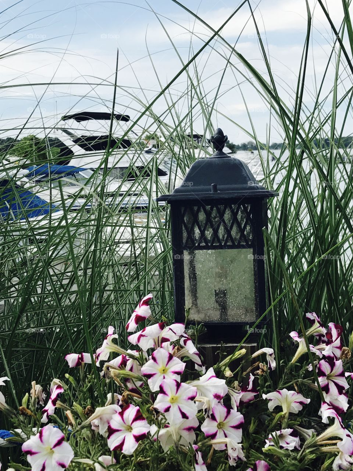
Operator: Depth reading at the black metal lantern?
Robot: approx. 5 ft
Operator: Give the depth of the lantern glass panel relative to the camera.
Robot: approx. 5 ft
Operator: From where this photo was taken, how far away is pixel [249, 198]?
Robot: approx. 5 ft
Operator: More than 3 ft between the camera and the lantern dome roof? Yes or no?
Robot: yes
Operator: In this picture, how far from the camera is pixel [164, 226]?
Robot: approx. 6 ft
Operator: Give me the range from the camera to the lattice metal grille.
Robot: approx. 5 ft
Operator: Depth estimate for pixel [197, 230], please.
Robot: approx. 5 ft
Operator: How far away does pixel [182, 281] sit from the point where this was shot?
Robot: approx. 5 ft
